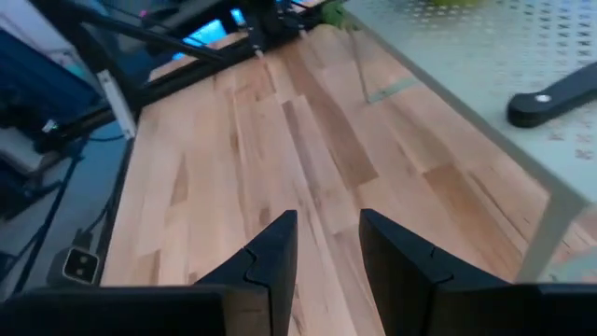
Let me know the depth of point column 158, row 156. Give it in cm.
56.6 centimetres from the camera.

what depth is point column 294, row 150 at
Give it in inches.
Estimated at 17.9 inches.

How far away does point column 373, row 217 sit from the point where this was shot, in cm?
It's about 9.7 centimetres away.

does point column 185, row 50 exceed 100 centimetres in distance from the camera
nope

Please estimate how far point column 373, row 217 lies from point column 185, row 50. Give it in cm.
That's roughly 68.5 centimetres.

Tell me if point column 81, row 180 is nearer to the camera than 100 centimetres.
nope

